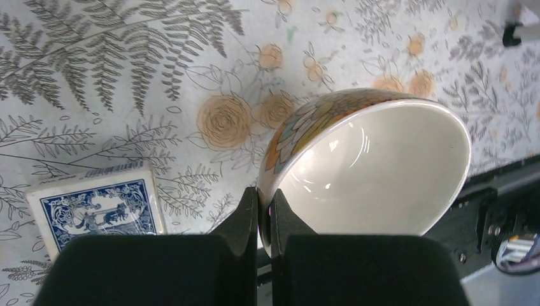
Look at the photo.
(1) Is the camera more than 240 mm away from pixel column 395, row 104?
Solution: no
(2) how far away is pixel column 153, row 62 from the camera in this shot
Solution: 171 mm
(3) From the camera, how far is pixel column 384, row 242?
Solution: 34 mm
